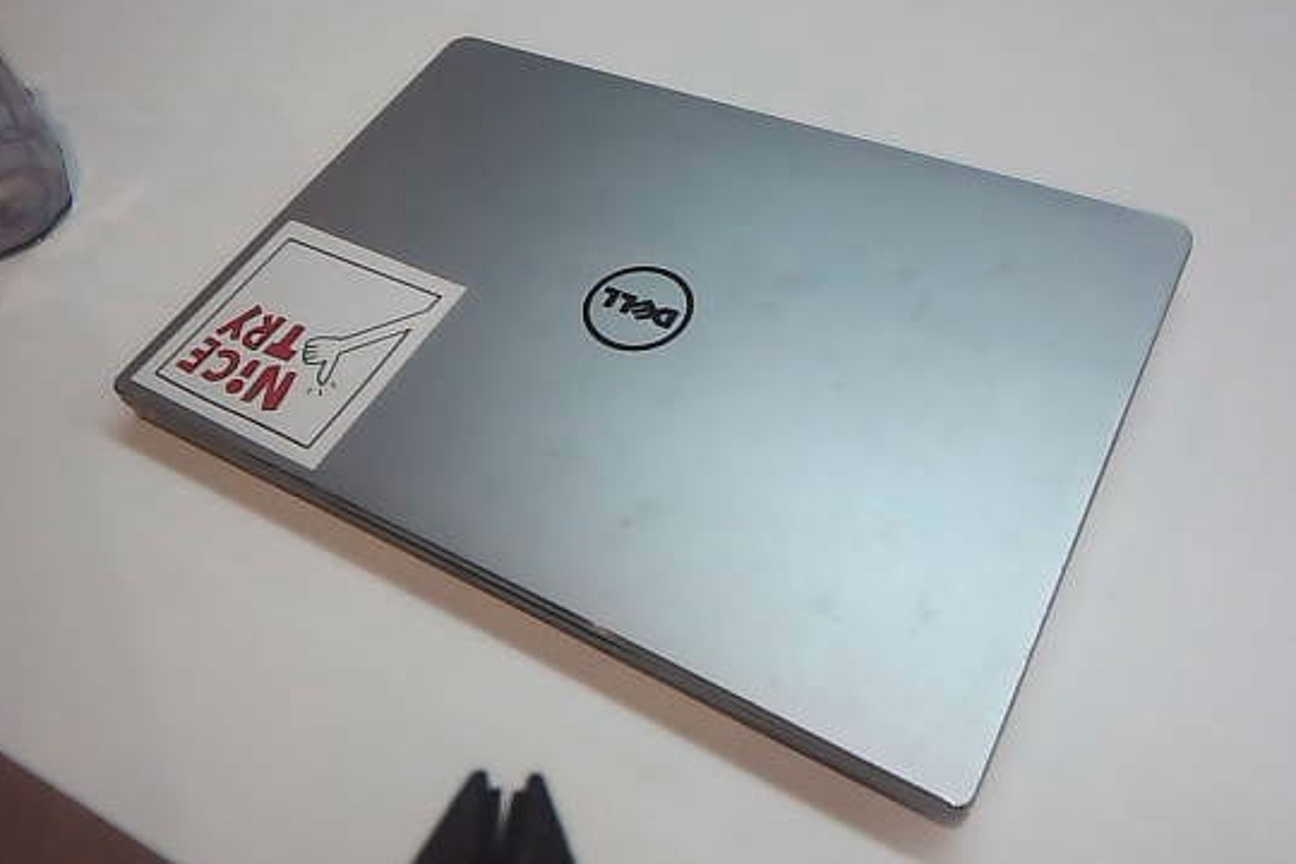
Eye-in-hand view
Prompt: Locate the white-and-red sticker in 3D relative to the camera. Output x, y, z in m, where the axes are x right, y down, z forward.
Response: (-0.112, -0.025, 0.409)

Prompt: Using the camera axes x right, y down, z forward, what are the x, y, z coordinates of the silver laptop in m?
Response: (0.048, 0.001, 0.364)

